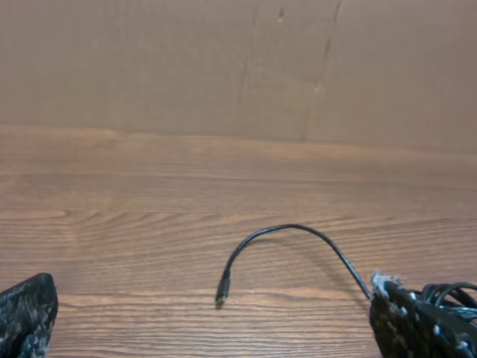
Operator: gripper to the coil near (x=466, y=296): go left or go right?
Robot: right
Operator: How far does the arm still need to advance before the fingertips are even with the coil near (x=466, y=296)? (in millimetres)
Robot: 149mm
